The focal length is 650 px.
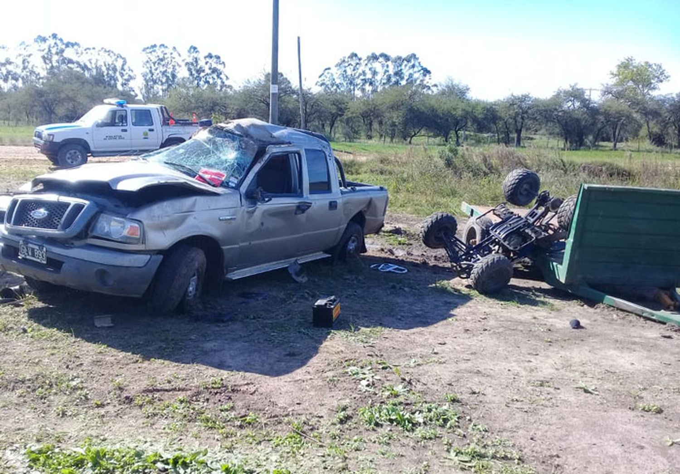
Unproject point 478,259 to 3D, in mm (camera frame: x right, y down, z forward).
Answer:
(1876, 304, 8742)

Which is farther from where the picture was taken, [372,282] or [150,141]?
[150,141]

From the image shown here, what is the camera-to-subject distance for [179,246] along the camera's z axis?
603 centimetres

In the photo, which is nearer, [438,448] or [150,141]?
[438,448]

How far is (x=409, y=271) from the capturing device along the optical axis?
30.4ft

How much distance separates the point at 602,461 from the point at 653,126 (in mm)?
60146

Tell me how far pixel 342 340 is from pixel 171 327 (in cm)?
152

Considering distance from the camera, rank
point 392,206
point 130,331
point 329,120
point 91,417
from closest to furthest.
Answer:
point 91,417 < point 130,331 < point 392,206 < point 329,120

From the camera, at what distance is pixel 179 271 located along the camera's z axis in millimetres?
5824

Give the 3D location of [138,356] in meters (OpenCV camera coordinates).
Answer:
(-1.56, 0.93, 5.02)

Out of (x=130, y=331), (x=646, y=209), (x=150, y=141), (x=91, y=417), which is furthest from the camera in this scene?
(x=150, y=141)

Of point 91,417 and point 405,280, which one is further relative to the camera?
point 405,280

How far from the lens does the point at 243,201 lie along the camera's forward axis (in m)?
6.64

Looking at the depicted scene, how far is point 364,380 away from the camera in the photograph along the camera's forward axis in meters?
4.79

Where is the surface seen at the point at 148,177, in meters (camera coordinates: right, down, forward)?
(-1.78, -0.55, 6.01)

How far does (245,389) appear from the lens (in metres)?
4.54

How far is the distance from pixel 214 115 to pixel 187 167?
74.1 ft

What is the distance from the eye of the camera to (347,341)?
568cm

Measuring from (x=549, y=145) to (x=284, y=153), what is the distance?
51877 millimetres

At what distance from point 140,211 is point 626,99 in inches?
2368

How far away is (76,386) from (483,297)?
5138mm

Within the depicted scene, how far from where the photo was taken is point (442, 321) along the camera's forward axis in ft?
22.1

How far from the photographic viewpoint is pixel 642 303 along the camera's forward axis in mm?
8148
